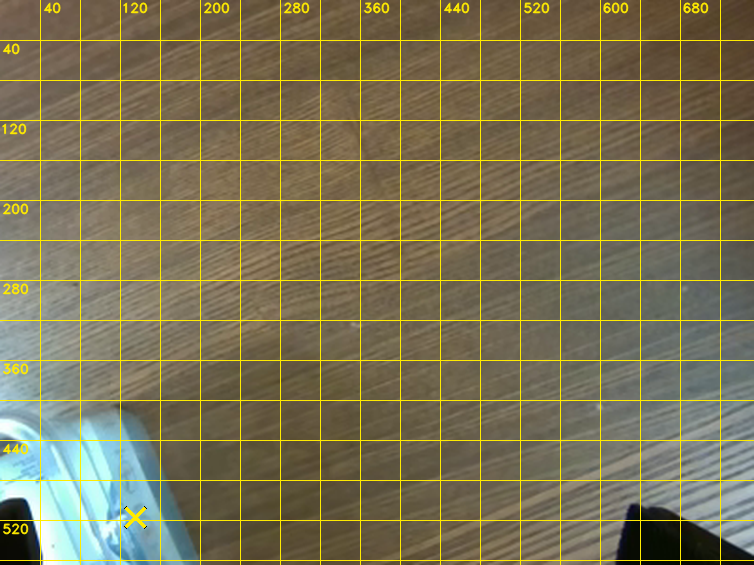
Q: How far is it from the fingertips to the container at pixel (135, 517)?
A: 7.9 inches
